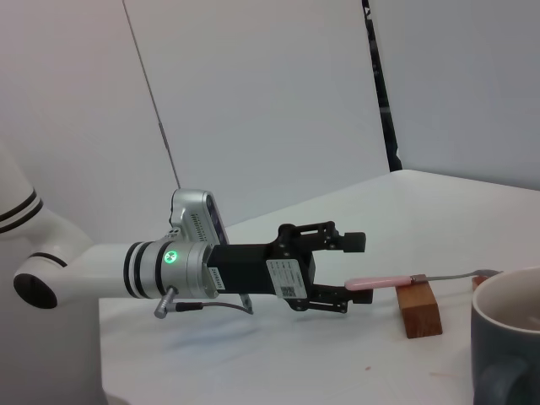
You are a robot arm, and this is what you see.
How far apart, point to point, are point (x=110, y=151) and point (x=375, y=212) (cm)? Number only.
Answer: 43.1
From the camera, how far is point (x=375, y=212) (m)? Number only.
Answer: 0.796
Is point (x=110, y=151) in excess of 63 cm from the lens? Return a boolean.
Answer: true
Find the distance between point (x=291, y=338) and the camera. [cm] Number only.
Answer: 48.7
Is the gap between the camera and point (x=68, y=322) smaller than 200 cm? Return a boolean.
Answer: true
